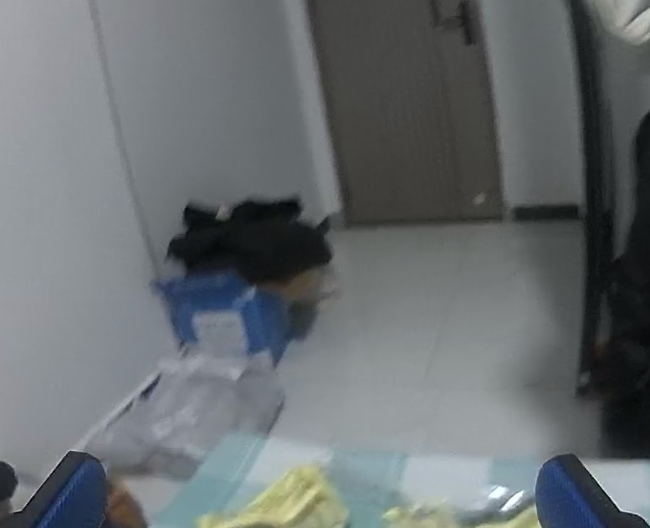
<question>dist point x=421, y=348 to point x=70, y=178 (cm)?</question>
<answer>106.0 centimetres</answer>
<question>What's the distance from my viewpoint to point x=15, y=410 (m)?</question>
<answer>0.954 metres</answer>
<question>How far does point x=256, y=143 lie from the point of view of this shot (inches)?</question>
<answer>81.9 inches</answer>
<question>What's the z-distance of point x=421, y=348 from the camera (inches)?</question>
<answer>57.6 inches</answer>
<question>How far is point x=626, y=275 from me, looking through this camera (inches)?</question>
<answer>18.7 inches</answer>
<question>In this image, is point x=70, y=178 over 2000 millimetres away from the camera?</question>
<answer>No</answer>
